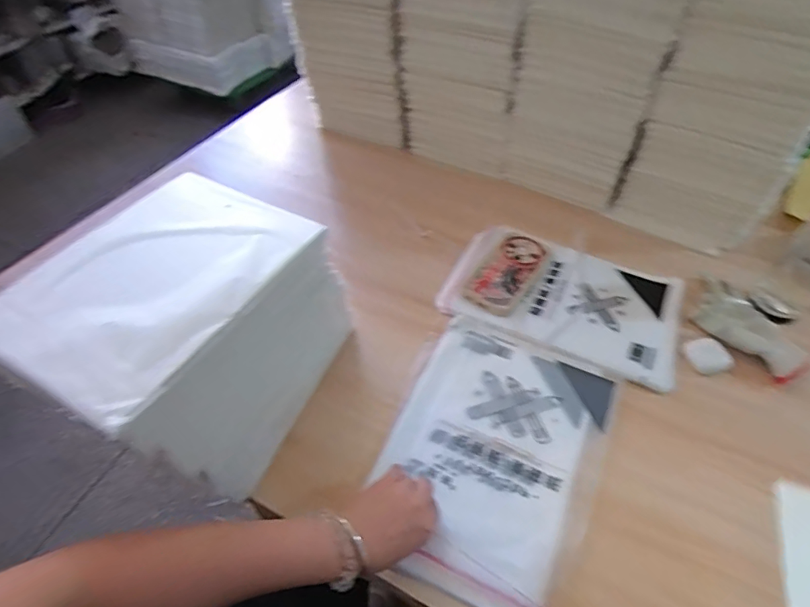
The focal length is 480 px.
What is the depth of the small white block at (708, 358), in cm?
63.8
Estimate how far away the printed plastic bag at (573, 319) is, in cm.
71.5
